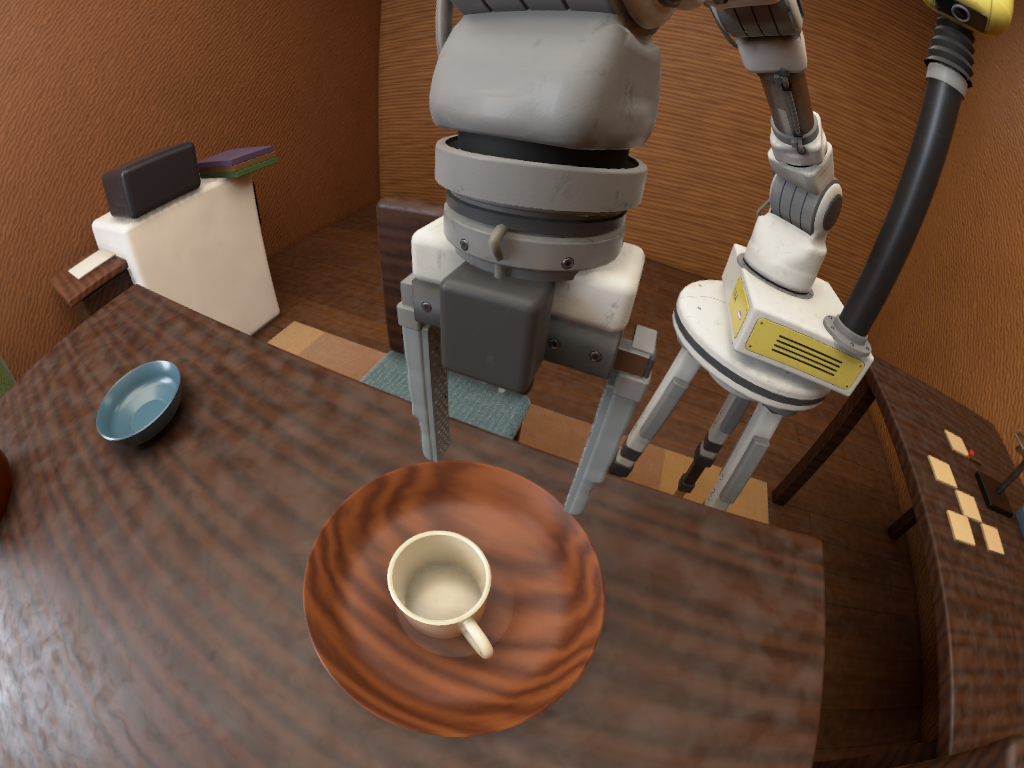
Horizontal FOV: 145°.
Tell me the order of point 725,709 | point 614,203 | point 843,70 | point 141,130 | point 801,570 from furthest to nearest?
point 843,70 → point 141,130 → point 801,570 → point 725,709 → point 614,203

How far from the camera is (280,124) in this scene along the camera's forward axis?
2055 millimetres

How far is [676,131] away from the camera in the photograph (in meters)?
2.261

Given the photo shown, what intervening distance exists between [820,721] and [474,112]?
5.455 ft

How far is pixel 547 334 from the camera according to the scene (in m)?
0.138

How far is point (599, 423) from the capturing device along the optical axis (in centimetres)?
17.2

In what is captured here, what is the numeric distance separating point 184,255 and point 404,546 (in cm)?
174.5

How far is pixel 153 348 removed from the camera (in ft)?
1.982

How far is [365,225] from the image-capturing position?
9.800 feet

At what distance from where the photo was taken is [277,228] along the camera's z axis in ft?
8.078

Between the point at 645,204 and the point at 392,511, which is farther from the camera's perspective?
the point at 645,204

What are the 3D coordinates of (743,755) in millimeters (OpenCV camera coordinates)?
(240, 386, 241)

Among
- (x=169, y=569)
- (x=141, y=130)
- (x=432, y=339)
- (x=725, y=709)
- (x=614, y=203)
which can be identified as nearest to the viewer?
(x=614, y=203)

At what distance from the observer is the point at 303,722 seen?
0.824 feet

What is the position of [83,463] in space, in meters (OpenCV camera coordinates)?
(-0.709, 0.132, 0.387)

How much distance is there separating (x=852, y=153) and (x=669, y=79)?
1403 millimetres

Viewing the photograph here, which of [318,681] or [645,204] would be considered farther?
[645,204]

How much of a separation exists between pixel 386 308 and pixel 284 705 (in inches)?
37.20

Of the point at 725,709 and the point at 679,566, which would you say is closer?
the point at 725,709

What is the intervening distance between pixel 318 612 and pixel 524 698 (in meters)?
0.199

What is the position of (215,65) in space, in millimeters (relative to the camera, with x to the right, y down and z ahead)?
(-1725, -1853, 1364)

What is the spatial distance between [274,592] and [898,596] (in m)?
2.137

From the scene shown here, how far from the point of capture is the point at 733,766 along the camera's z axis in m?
0.234
